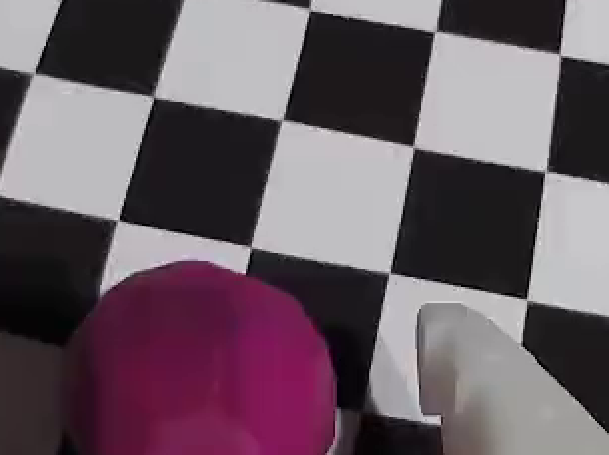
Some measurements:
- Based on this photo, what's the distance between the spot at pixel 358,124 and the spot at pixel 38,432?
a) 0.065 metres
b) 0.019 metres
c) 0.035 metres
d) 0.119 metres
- a
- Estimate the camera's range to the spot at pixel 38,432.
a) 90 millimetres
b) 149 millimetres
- b
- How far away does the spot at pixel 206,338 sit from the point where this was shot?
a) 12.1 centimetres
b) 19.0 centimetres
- a
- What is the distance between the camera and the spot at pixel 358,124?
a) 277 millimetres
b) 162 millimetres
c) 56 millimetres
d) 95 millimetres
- b
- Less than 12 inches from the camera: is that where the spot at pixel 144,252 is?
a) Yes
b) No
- a
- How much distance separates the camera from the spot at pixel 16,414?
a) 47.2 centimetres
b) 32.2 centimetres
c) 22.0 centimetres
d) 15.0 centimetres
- d
